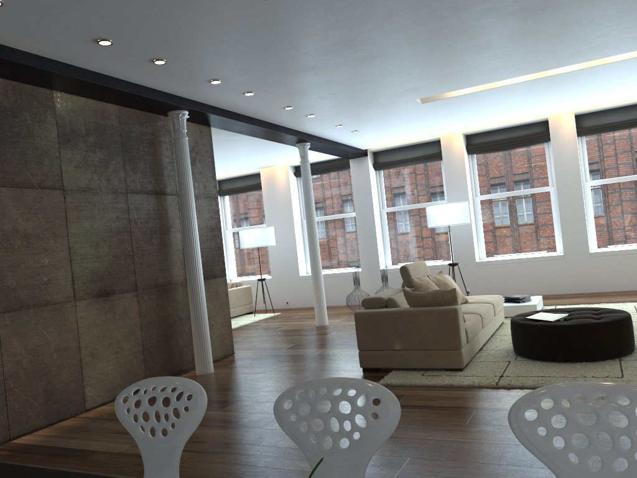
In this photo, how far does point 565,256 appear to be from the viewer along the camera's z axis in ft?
30.3

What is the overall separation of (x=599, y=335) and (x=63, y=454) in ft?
14.2

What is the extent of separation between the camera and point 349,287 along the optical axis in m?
11.0

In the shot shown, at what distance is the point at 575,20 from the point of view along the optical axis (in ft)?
16.0

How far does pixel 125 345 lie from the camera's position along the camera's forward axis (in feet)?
17.8

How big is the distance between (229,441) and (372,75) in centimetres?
394

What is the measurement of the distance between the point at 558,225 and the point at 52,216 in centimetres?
805

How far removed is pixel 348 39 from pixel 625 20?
8.39 ft

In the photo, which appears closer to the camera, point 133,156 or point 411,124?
point 133,156

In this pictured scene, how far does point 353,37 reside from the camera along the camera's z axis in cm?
470

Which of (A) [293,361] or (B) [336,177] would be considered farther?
(B) [336,177]

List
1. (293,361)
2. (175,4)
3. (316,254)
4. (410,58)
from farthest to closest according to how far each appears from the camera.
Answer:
1. (316,254)
2. (293,361)
3. (410,58)
4. (175,4)

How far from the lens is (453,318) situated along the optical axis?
4884 millimetres

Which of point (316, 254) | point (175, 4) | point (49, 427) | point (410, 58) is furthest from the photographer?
point (316, 254)

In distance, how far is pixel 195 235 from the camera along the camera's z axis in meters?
6.07

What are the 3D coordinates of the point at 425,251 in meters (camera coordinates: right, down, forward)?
(2.07, 0.23, 10.65)

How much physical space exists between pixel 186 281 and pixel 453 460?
4035 mm

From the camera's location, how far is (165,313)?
5950 millimetres

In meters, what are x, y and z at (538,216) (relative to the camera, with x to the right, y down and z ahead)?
(3.88, -0.39, 9.73)

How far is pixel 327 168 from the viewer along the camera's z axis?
11375 millimetres

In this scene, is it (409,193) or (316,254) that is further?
(409,193)

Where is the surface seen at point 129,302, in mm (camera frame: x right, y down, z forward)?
(-1893, 631, 5513)

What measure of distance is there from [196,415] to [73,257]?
11.8 ft
